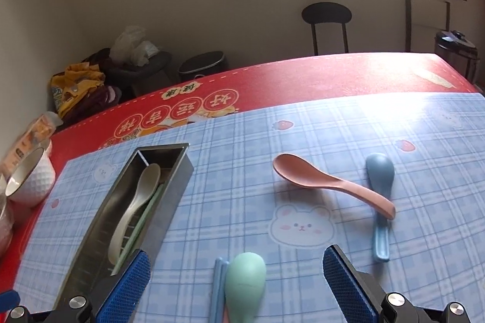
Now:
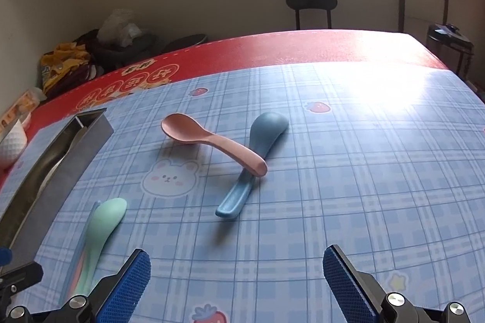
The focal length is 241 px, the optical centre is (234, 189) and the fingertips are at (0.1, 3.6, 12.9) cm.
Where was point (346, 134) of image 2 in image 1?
[434, 171]
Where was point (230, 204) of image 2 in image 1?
[383, 249]
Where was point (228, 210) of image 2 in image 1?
[386, 256]
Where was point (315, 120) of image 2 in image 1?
[409, 159]
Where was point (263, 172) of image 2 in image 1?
[394, 215]
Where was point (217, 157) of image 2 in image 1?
[343, 201]
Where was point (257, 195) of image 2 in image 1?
[392, 235]
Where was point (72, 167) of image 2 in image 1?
[161, 216]
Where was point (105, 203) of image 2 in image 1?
[233, 260]
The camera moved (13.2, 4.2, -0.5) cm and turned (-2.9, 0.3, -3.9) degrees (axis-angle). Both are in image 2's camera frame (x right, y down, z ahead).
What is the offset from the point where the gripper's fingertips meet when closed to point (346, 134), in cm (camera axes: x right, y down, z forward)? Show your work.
Match in image 1: (434, 171)
Lens distortion: too large to triangulate
Estimated depth: about 22.6 cm
Right of the camera: about 11.7 cm
Down from the camera: about -5.8 cm
Offset = (right, down, depth) - fingertips = (11.7, -5.8, 22.6) - (0.1, 3.6, 12.9) = (11.6, -9.4, 9.7) cm
Is that point where the fingertips would close? no
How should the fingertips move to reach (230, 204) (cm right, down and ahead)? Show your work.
Match in image 1: (383, 249)
Lens distortion: too large to triangulate
Estimated depth: about 18.9 cm
Right of the camera = (x - centre x) * depth / focal length = (230 - 234) * 18.9 / 241 = -0.3 cm
Down from the camera = (y - centre y) * depth / focal length = (204 - 189) * 18.9 / 241 = 1.2 cm
Offset = (right, down, depth) - fingertips = (-0.3, 1.2, 18.9) - (0.1, 3.6, 12.9) = (-0.4, -2.4, 6.0) cm
Is that point where the fingertips would close? no
